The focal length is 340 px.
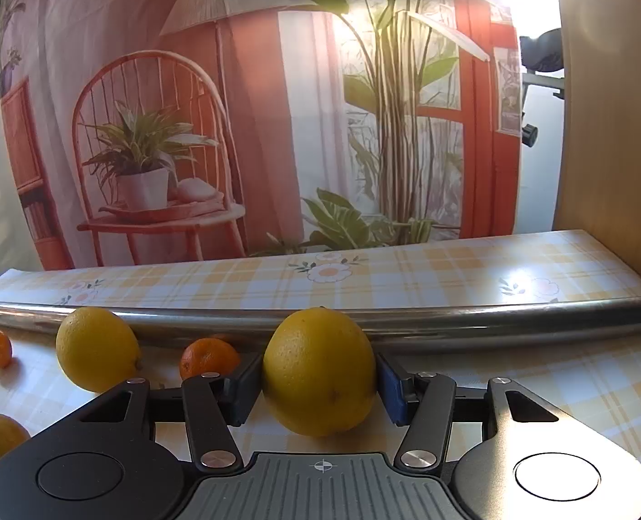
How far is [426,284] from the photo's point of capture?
0.27 meters

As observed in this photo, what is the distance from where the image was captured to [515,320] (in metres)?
0.17

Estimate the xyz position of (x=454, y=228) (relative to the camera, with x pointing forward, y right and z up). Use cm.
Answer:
(54.8, 22.7, 5.5)

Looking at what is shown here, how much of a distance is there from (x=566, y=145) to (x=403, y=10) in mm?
307

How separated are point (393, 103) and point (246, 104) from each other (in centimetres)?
24.2

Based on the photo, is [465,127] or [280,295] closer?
[280,295]

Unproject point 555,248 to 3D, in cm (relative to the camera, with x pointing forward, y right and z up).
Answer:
(30.2, 25.0, 1.6)

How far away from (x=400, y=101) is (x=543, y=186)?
42.2 centimetres

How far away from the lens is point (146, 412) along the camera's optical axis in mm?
71

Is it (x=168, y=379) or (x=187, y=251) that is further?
(x=187, y=251)

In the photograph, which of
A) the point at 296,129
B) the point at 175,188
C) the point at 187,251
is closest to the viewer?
the point at 296,129

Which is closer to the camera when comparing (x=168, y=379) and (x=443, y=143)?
(x=168, y=379)

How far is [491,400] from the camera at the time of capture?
76 millimetres

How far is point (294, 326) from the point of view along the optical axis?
0.13 m

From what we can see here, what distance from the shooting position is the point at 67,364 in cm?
15.9

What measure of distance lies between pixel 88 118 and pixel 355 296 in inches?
27.21

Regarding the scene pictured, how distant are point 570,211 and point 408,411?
419mm

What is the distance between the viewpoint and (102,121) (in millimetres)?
562

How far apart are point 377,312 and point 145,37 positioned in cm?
64.0

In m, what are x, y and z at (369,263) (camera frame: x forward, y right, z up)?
(0.309, 0.044, -0.003)

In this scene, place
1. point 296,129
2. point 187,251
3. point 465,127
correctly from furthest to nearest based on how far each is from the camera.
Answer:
point 187,251, point 296,129, point 465,127

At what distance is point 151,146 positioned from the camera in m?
0.58

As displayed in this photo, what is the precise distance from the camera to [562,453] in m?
0.05
